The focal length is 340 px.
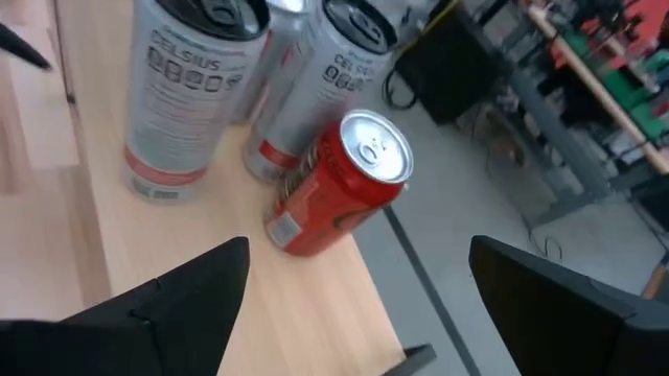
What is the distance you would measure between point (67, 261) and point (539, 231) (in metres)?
2.639

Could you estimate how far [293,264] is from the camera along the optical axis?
0.907 feet

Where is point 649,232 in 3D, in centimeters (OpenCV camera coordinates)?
(316.2, 42.8, 336.9)

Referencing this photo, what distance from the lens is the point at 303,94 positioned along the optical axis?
0.222 metres

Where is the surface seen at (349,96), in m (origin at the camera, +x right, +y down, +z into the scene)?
(0.011, -0.061, 0.222)

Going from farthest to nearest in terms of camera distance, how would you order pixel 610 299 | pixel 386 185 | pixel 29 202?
pixel 29 202, pixel 386 185, pixel 610 299

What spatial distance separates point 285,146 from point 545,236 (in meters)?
2.589

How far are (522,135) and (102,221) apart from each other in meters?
2.952

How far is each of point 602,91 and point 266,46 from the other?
2.481m

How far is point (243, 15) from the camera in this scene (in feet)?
0.510

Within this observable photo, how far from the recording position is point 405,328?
4.665ft

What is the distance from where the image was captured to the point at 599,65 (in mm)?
2223

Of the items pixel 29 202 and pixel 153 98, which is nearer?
pixel 153 98

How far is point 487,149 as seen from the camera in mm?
2569

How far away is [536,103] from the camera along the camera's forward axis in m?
2.296

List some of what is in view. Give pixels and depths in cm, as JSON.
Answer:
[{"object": "red can", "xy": [340, 183], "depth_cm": 20.0}]

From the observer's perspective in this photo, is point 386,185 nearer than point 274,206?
Yes

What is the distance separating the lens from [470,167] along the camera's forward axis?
2329 millimetres
